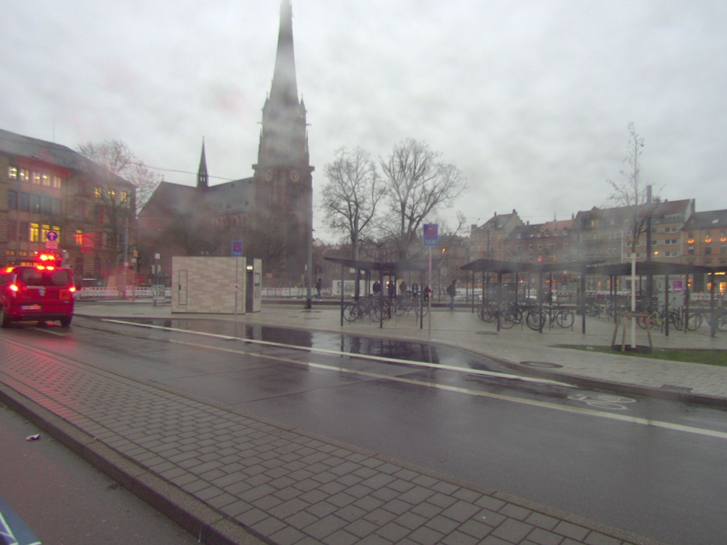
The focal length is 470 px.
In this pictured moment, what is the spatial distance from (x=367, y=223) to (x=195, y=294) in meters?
44.8

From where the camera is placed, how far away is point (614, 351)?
478 inches

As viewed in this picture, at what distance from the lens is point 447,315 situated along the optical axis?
25.1 metres

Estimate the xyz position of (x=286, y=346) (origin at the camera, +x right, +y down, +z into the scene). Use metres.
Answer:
(-1.96, 1.84, 12.17)

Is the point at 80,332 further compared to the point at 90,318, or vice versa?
the point at 90,318

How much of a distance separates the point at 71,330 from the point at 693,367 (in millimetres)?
17175

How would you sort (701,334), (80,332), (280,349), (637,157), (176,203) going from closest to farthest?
(280,349) → (637,157) → (80,332) → (701,334) → (176,203)

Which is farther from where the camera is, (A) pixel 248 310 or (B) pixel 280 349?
(A) pixel 248 310

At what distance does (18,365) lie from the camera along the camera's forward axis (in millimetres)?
7916

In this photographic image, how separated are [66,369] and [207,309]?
53.6ft

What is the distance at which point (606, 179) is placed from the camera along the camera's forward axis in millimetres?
12630

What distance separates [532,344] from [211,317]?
1570 cm

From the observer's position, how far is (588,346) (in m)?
13.8

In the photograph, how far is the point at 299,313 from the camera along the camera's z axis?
2589 centimetres

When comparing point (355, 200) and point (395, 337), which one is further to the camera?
point (355, 200)

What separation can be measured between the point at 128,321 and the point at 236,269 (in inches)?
205

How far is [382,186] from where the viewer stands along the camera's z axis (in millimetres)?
70077

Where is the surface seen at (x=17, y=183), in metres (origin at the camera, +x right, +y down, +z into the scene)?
(-51.70, -12.85, 71.45)

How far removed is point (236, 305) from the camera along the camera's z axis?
2332 centimetres

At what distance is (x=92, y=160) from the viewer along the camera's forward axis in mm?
67301

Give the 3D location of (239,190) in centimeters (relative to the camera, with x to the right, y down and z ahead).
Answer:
(-509, -330, 1956)

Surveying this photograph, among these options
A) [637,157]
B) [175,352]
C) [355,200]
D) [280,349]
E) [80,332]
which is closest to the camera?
[280,349]

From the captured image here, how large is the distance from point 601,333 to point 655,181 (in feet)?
22.9
